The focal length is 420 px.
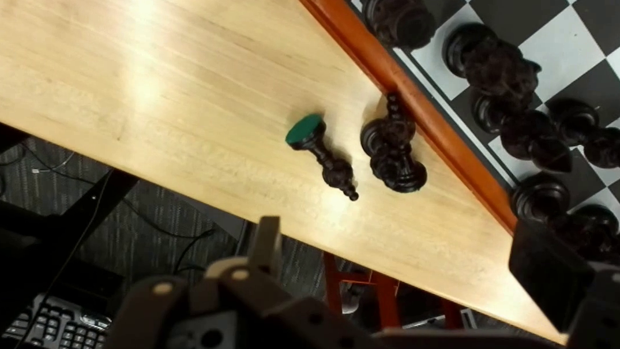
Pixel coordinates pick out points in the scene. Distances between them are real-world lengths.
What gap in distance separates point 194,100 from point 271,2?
0.272 feet

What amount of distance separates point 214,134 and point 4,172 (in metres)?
1.528

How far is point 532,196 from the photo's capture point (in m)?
0.269

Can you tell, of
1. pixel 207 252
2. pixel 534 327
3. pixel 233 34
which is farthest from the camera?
pixel 207 252

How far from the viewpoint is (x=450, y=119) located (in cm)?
26.2

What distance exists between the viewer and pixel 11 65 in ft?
0.957

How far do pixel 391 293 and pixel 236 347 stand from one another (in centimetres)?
104.6

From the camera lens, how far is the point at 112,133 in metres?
0.307

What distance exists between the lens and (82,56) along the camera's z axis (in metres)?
0.284

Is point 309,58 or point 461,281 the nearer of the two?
point 309,58

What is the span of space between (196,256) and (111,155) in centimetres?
131.3

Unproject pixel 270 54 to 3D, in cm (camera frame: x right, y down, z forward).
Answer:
(-2.5, -7.7, 27.4)

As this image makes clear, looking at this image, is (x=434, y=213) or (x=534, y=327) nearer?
(x=434, y=213)

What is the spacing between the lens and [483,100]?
0.249 metres

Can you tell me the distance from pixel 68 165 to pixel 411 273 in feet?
4.651

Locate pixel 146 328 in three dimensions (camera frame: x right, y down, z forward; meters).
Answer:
(-0.035, 0.033, 0.091)

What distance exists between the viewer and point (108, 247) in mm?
1580

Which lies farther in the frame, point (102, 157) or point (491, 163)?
point (102, 157)

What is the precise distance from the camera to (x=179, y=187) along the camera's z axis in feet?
1.056

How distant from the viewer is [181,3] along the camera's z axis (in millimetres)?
265

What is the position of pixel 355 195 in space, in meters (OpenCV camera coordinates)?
(0.032, 0.015, 0.299)

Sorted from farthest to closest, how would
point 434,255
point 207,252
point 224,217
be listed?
point 207,252, point 224,217, point 434,255

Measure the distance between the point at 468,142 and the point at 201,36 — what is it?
0.182 metres
